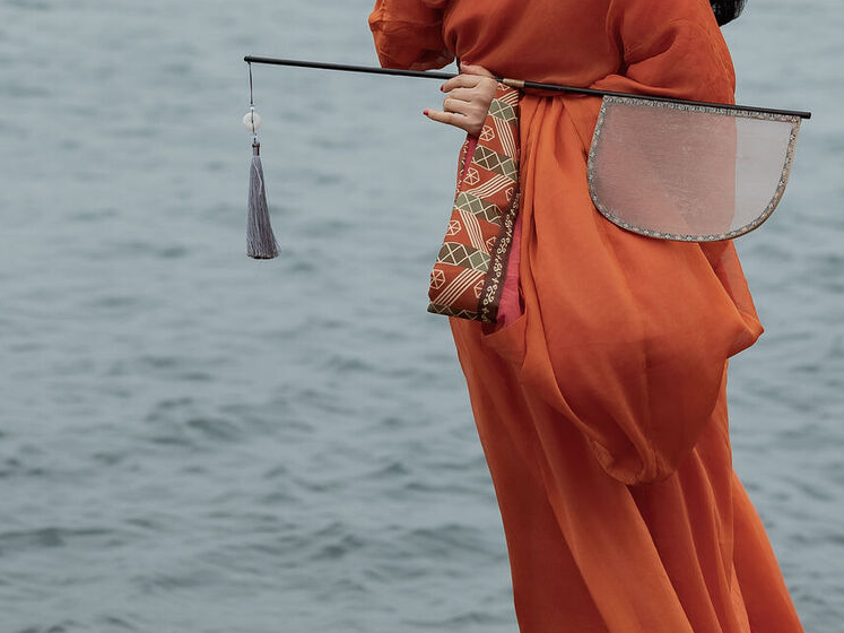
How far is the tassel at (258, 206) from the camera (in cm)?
420.0
